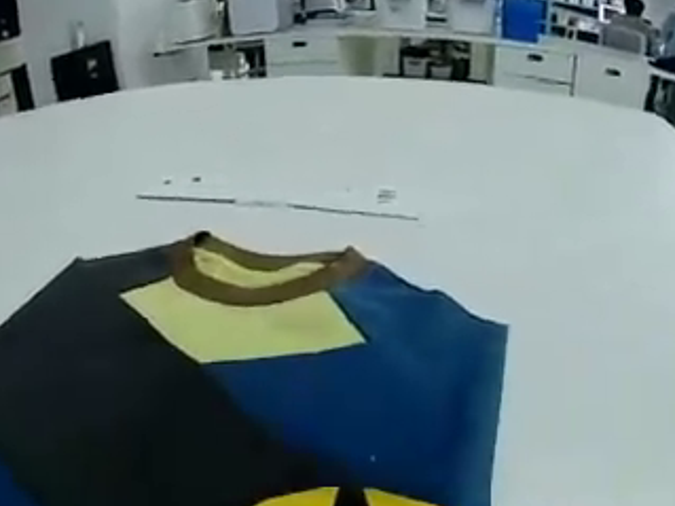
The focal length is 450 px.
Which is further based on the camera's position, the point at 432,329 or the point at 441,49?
the point at 441,49

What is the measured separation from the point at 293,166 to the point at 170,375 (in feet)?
0.992

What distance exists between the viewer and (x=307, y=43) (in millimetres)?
2103

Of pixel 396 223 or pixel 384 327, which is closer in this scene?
pixel 384 327

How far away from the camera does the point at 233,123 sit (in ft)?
2.103

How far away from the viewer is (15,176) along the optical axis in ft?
1.850

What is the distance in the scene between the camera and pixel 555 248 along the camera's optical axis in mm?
316

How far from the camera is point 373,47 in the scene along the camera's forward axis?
275.6cm

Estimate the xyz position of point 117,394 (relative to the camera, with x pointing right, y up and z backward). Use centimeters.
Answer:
(-11.6, -7.3, -20.6)

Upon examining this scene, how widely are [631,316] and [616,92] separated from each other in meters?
2.106

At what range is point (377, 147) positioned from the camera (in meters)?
0.510

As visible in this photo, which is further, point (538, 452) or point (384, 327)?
point (384, 327)

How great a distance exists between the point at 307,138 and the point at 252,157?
8.3cm

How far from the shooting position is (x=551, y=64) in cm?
182.0

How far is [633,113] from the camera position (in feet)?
2.350

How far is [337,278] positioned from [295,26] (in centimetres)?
249.6

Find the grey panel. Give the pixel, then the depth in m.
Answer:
[117,430], 0.187 m

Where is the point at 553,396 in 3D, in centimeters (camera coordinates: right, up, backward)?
(11.0, -7.2, -19.9)
